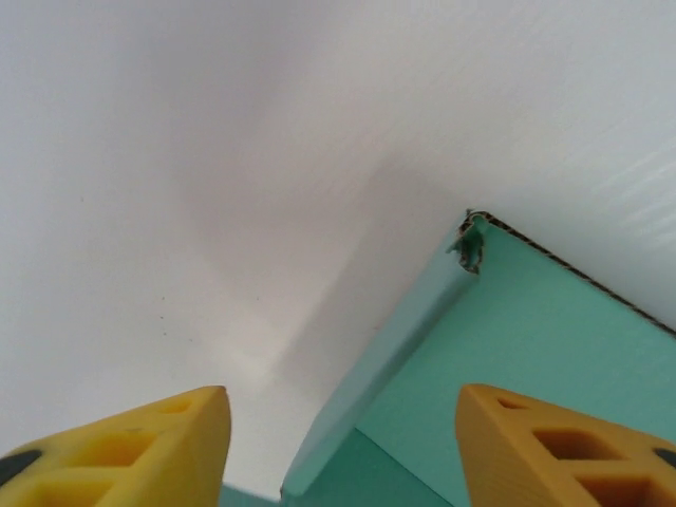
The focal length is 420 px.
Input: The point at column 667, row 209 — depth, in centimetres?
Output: 10.3cm
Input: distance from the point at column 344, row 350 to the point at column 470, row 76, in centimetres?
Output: 10.3cm
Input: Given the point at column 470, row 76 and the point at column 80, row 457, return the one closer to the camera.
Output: the point at column 80, row 457
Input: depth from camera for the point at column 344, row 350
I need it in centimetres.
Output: 15.9cm
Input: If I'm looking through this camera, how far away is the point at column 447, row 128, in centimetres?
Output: 12.1cm
